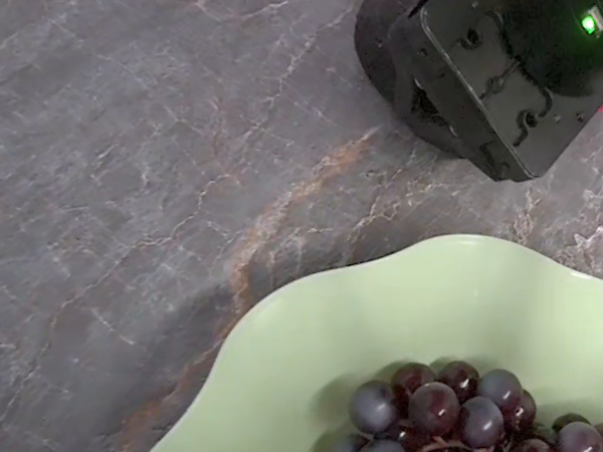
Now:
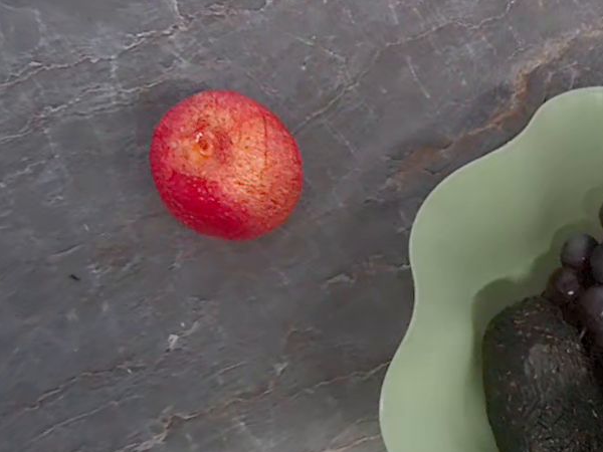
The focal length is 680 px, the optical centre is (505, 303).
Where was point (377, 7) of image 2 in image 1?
[39, 267]
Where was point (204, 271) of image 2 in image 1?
out of view
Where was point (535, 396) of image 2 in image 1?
out of view
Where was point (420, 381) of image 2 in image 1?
out of view
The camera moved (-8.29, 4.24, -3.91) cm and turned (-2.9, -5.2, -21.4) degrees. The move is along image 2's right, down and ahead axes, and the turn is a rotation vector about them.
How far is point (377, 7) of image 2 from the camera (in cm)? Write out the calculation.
In image 1: (39, 267)
Lens distortion: small, but non-square pixels can throw off triangulation
Estimated depth ≈ 32.9 cm
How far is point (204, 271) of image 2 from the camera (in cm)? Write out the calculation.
In image 1: out of view, so can't triangulate
Estimated depth ≈ 28.9 cm
